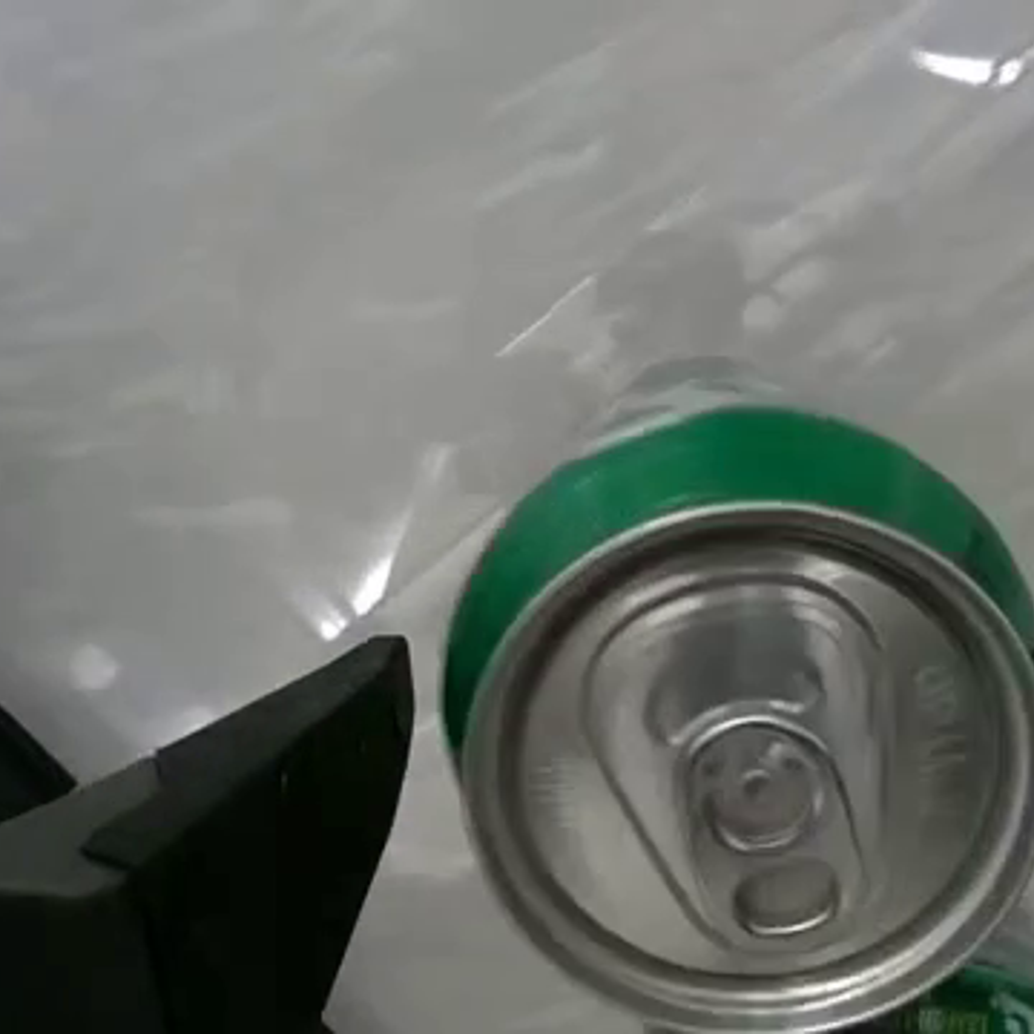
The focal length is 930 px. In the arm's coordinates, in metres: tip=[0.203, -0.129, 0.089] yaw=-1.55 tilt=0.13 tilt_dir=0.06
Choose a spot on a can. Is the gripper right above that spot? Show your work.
Can: pixel (748, 728)
Spot straight below the gripper: (735, 687)
Gap right in the picture ≈ 0.001 m
Gap up in the picture ≈ 0.000 m
Picture right, in the arm's axes = (cos(yaw), sin(yaw)) = (cos(-1.55), sin(-1.55)) = (0.021, -1.000)
Picture up, in the arm's axes = (-sin(yaw), cos(yaw)) = (1.000, 0.021)
Move = gap right × picture right + gap up × picture up = 0.001 × (0.021, -1.000) + 0.000 × (1.000, 0.021) = (0.000, -0.001) m
New position = tip + move = (0.203, -0.129) + (0.000, -0.001) = (0.203, -0.130) m
Length of the move = √(0.000² + (-0.001)²) = 0.001 m
Lined up (within 0.02 m)? 0.001 < 0.02, so yes
